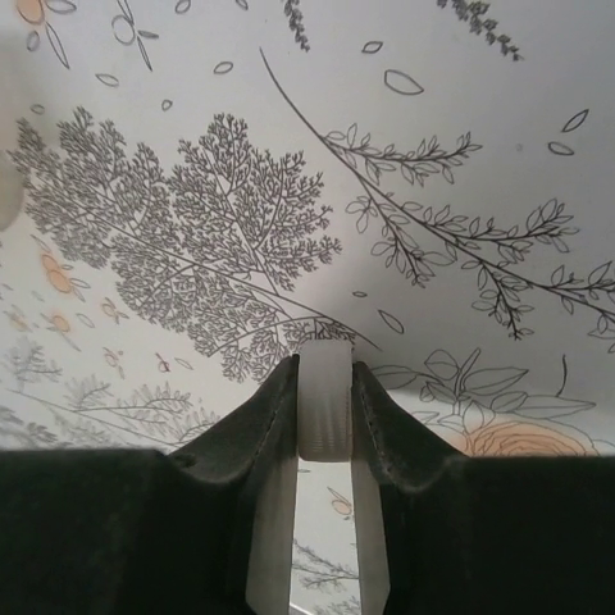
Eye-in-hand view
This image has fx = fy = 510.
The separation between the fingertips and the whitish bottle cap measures 0.7 in.
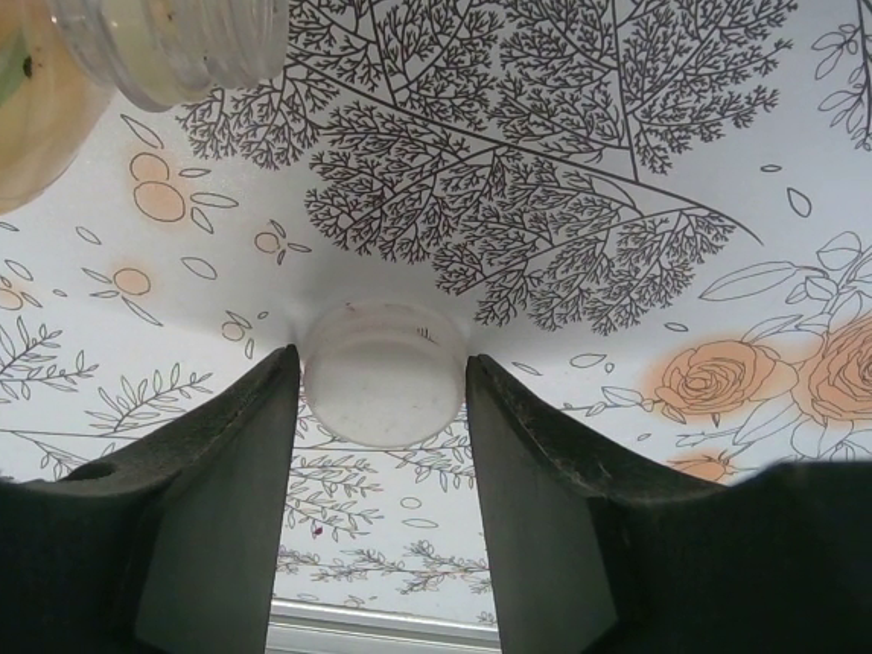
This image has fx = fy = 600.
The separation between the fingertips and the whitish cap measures 0.5 in.
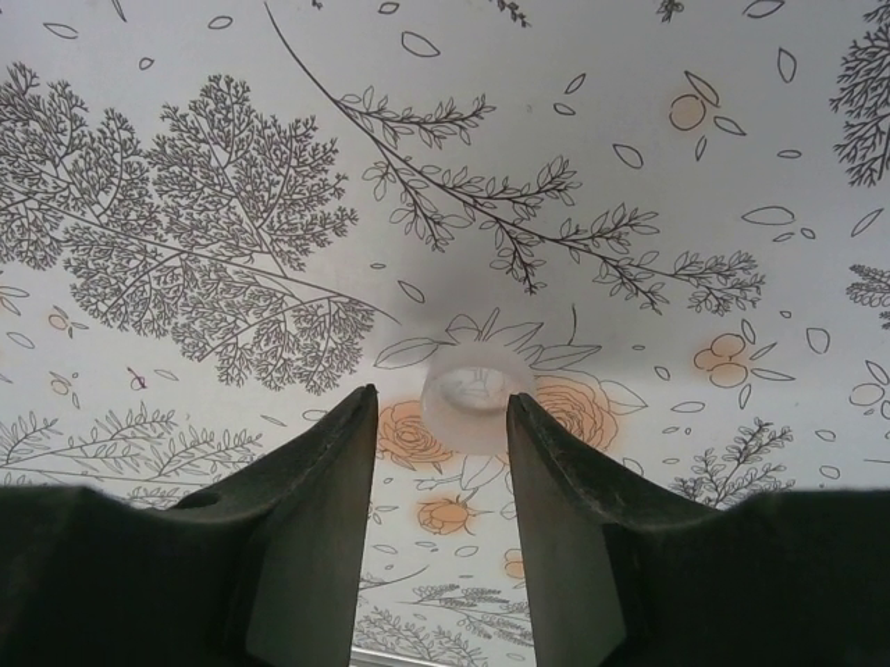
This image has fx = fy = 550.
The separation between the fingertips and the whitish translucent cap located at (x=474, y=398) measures 0.7 in.
